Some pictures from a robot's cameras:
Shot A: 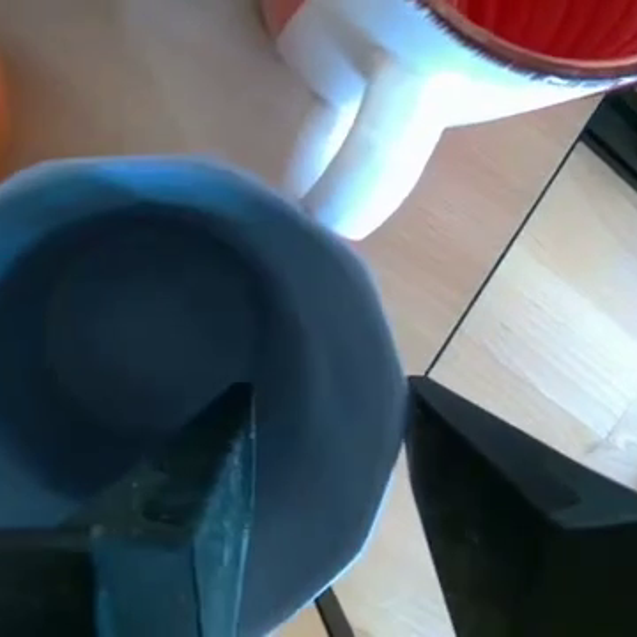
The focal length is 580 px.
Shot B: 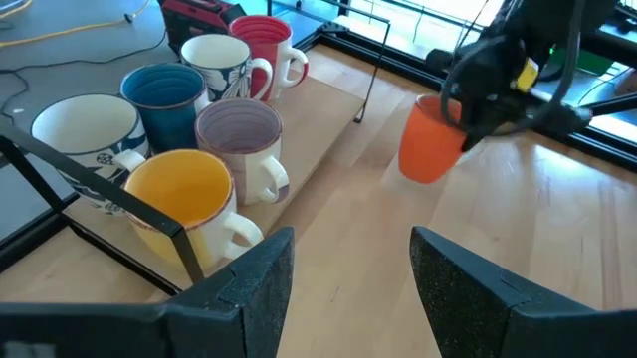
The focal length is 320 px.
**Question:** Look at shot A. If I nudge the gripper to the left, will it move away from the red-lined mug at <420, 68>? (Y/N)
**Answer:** Y

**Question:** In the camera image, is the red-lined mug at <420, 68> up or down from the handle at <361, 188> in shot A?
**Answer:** up

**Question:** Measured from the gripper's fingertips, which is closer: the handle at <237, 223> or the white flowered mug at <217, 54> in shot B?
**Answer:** the handle

